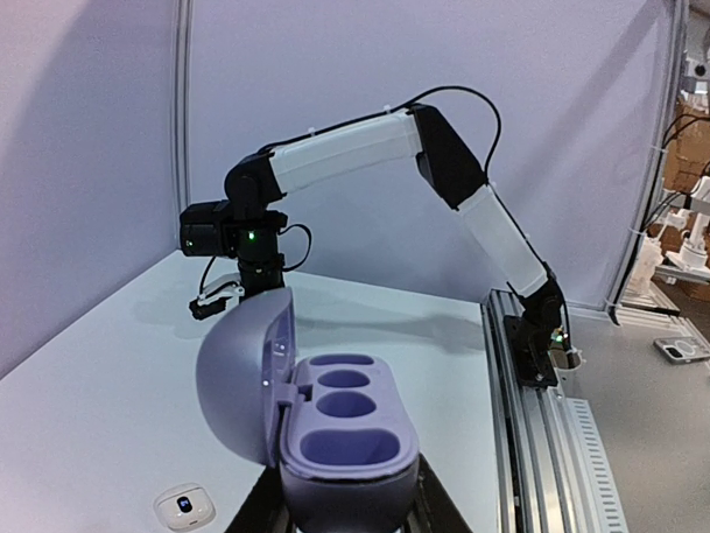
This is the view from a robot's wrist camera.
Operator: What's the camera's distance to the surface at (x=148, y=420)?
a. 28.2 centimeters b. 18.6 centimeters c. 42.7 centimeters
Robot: c
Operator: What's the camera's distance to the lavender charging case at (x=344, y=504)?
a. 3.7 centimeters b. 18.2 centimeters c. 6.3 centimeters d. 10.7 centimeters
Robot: c
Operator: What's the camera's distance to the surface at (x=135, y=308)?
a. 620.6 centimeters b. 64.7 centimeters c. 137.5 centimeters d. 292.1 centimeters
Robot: b
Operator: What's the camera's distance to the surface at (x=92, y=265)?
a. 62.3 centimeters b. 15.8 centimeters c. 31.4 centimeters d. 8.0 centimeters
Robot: a
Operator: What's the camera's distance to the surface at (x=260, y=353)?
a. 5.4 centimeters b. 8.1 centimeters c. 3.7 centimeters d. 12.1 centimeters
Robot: b
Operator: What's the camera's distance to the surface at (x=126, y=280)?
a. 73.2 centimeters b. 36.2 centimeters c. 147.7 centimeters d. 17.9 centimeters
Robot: a
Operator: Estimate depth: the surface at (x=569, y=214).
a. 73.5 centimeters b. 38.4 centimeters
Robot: a
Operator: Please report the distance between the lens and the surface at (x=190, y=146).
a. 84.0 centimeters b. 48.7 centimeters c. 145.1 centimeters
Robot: a
